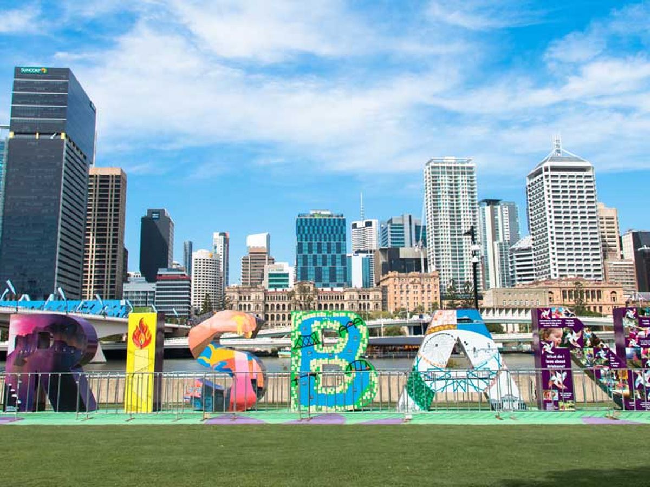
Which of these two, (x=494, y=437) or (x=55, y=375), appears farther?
(x=55, y=375)

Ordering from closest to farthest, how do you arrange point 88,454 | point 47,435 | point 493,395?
point 88,454
point 47,435
point 493,395

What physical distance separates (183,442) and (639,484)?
11.0 m

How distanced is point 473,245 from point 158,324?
23512 mm

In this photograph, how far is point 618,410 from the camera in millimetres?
23297

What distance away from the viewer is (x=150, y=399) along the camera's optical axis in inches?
974

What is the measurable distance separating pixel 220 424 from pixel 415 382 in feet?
26.2

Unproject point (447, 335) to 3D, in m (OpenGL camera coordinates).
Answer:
(5.15, -3.86, -25.64)

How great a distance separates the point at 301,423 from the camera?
20.3m

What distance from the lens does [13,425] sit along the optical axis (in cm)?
2030

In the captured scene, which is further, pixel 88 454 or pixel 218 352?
pixel 218 352

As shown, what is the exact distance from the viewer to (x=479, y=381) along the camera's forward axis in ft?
80.3

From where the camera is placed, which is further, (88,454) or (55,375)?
(55,375)

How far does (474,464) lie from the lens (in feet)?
43.4

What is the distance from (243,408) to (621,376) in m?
14.9

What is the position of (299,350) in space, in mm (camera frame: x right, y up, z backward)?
(-1033, -4317, -24516)

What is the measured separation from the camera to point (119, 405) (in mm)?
28047

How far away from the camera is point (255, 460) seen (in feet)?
45.8

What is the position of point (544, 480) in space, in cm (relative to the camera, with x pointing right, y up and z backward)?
(417, -453, -1163)

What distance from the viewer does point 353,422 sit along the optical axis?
2083cm

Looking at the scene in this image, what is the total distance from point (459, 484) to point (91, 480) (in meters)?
7.07

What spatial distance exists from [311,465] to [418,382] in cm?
1155

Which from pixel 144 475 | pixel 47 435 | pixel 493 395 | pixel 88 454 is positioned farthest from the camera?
pixel 493 395
